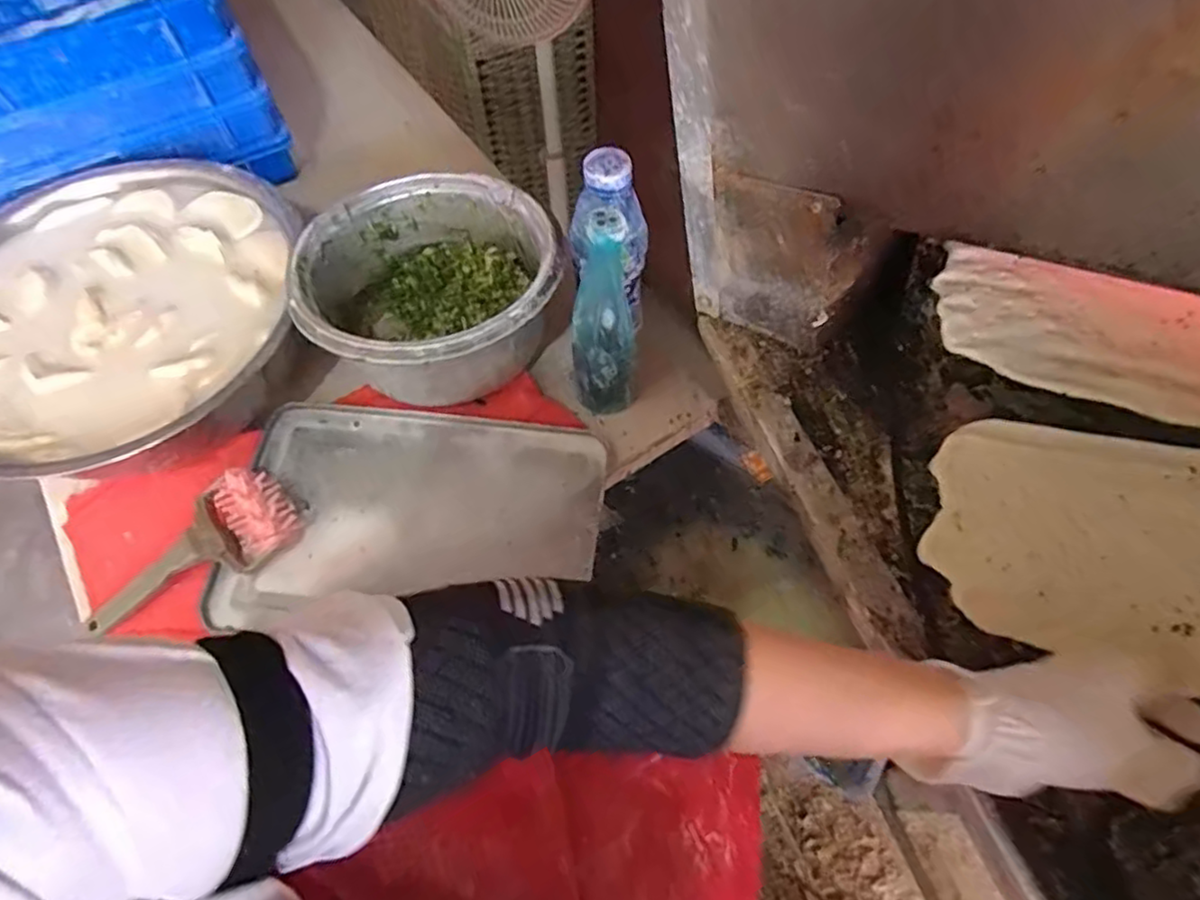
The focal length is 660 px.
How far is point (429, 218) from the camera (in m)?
0.60
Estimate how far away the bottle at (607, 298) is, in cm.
58.3
